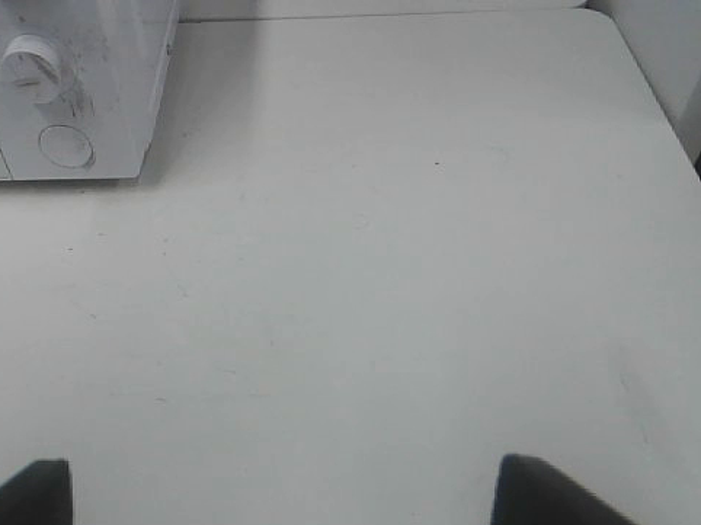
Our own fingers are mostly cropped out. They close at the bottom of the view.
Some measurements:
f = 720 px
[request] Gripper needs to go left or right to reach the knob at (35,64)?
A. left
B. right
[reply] A.
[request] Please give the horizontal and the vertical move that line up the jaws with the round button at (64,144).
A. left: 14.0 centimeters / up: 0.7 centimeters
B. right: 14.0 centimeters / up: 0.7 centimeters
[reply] A.
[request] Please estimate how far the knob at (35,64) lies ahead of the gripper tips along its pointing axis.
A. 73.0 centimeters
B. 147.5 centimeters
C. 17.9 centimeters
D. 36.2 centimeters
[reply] D.
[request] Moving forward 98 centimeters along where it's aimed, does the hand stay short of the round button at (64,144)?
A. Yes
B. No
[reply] B.
